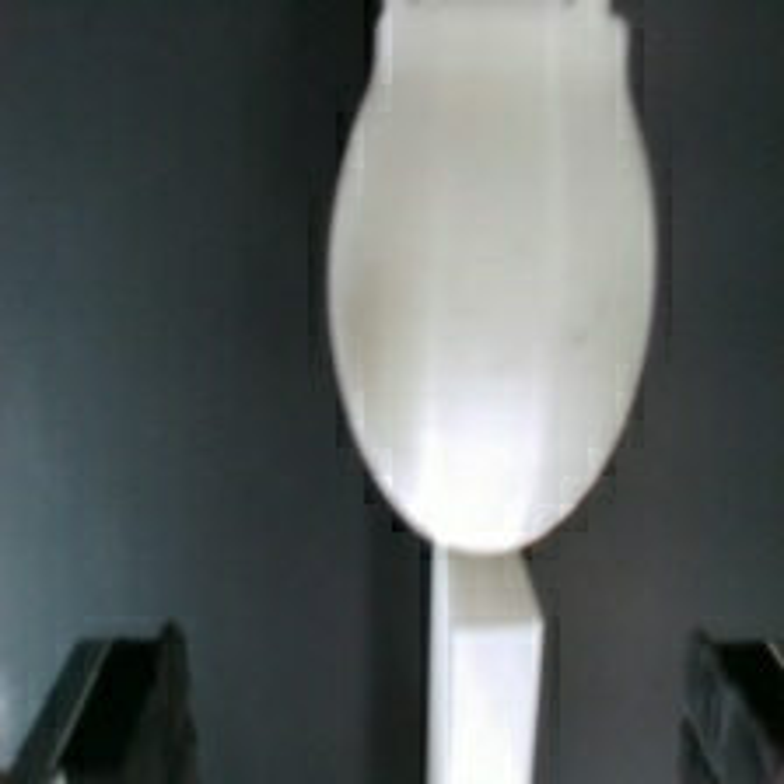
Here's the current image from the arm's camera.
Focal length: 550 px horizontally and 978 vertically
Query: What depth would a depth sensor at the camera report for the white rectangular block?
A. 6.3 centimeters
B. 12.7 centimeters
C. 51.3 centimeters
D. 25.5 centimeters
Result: B
